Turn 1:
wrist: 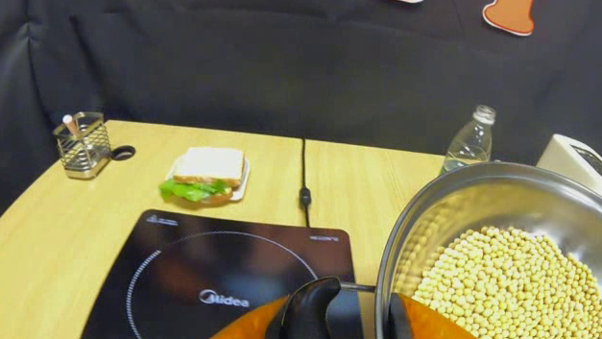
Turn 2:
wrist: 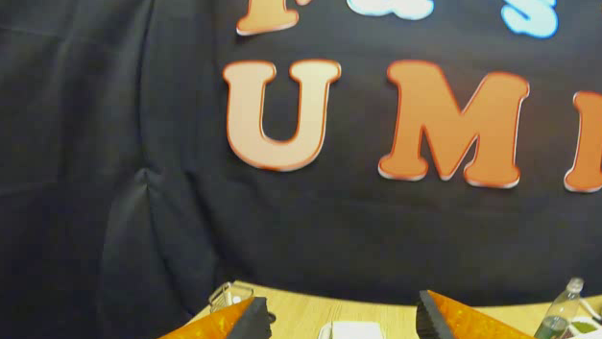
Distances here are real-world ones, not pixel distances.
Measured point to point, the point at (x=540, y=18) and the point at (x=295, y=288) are 1.101 meters apart.
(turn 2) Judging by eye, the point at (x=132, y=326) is 0.662 meters from the camera.
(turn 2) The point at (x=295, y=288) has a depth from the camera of 0.791 meters.
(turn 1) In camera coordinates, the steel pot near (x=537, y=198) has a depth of 0.175 meters.
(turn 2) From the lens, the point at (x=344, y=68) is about 0.720 meters away.
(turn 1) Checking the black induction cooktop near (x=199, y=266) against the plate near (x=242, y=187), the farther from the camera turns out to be the plate.
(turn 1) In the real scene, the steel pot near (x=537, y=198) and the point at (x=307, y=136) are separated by 0.578 meters, point to point.
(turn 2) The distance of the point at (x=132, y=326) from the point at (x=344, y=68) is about 0.985 meters.
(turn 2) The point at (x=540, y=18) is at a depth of 0.546 meters.
